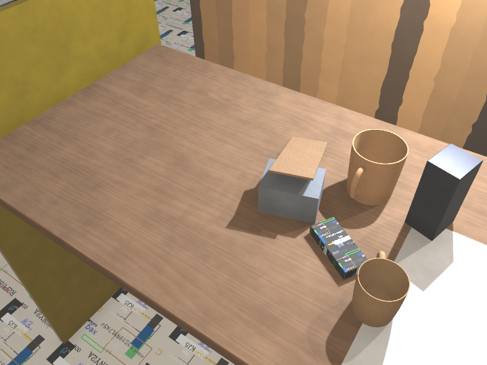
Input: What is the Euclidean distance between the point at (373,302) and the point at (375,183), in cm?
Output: 24 cm.
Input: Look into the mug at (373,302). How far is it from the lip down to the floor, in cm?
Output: 7 cm.
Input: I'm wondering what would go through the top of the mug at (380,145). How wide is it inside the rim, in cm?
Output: 9 cm.
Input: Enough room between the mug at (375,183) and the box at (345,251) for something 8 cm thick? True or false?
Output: False.
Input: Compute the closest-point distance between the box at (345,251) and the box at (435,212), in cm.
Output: 12 cm.
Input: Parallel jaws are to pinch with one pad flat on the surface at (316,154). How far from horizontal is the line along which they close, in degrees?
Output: 66 deg.
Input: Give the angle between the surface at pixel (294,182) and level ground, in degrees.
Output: 0 deg.
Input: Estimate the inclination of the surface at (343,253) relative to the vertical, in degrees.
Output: 90 deg.
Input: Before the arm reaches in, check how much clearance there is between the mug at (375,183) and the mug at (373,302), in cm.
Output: 13 cm.
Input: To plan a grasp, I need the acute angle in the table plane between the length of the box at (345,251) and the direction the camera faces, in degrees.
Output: 24 deg.
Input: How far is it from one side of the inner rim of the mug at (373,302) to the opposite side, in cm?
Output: 7 cm.
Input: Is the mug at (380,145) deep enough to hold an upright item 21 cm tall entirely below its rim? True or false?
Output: False.
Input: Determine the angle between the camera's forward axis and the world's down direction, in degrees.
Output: 45 deg.
